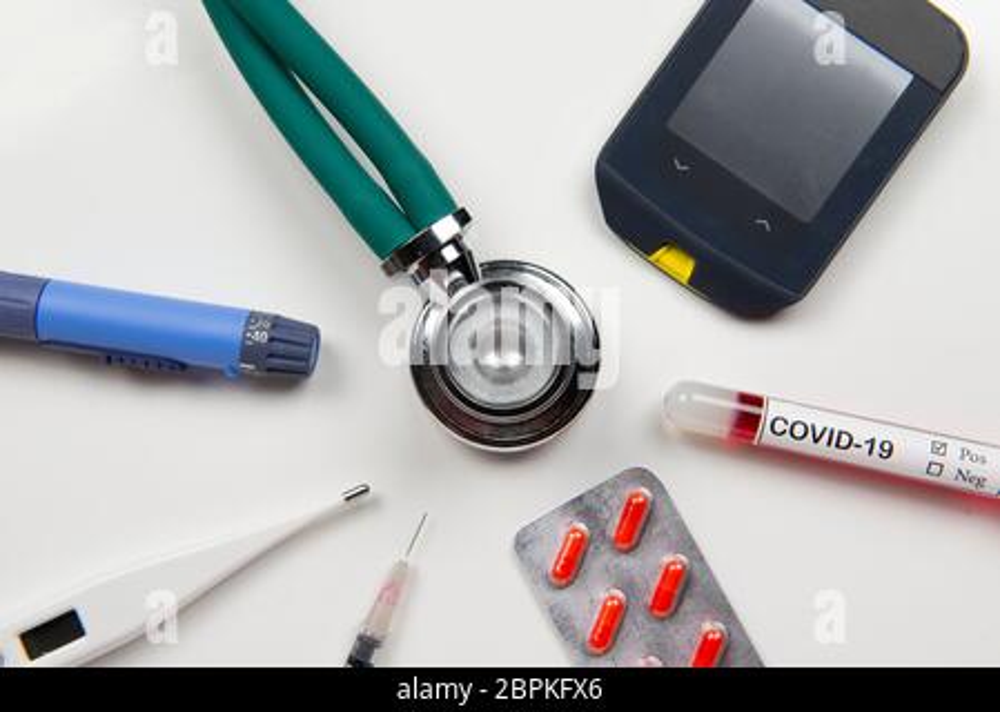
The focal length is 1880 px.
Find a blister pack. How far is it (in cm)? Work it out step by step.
Position in the image: (631, 581)
Edge pixels: (546, 515), (760, 666)
Size in pixels = sqrt((760 - 546)**2 + (666 - 515)**2) = 262 px
Actual size ~ 6.2 cm
Depth = focal length * actual size / size in pixels = 1880 * 6.2 / 262 = 44.5 cm
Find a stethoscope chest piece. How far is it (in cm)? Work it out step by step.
Position in the image: (506, 357)
Edge pixels: (433, 412), (582, 301)
Size in pixels = sqrt((582 - 433)**2 + (412 - 301)**2) = 186 px
Actual size ~ 4.4 cm
Depth = focal length * actual size / size in pixels = 1880 * 4.4 / 186 = 44.5 cm
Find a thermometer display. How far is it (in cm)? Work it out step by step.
Position in the image: (52, 635)
Edge pixels: (25, 648), (81, 621)
Size in pixels = sqrt((81 - 25)**2 + (648 - 621)**2) = 62 px
Actual size ~ 1.4 cm
Depth = focal length * actual size / size in pixels = 1880 * 1.4 / 62 = 42.5 cm
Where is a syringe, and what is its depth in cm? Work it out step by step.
Position in the image: (384, 608)
Edge pixels: (357, 666), (426, 515)
Size in pixels = sqrt((426 - 357)**2 + (666 - 515)**2) = 166 px
Actual size ~ 3.9 cm
Depth = focal length * actual size / size in pixels = 1880 * 3.9 / 166 = 44.2 cm
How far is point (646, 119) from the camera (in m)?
0.452
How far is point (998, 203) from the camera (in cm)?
46.1
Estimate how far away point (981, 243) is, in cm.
45.9
